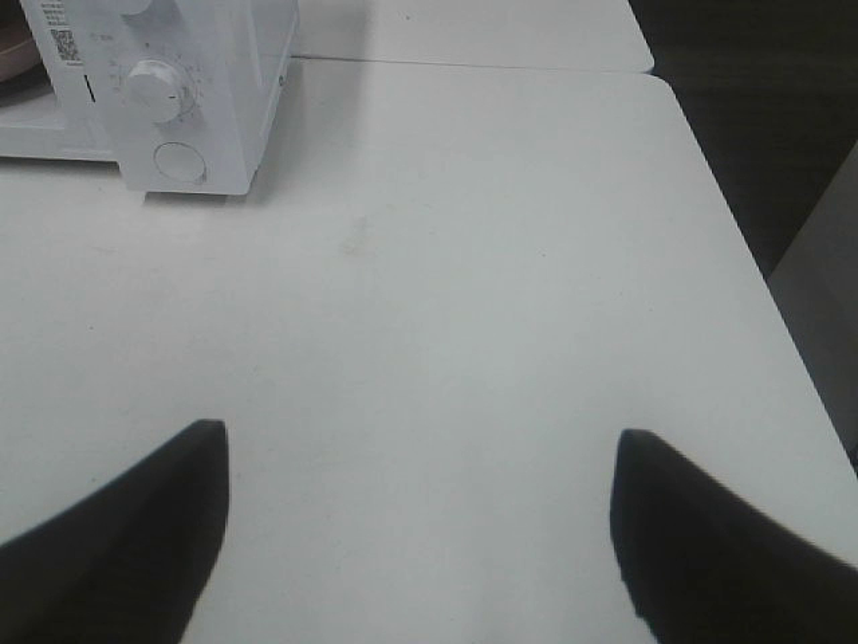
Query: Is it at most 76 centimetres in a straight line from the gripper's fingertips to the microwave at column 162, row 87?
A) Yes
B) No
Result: A) Yes
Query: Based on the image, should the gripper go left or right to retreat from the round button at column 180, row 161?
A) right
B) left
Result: A) right
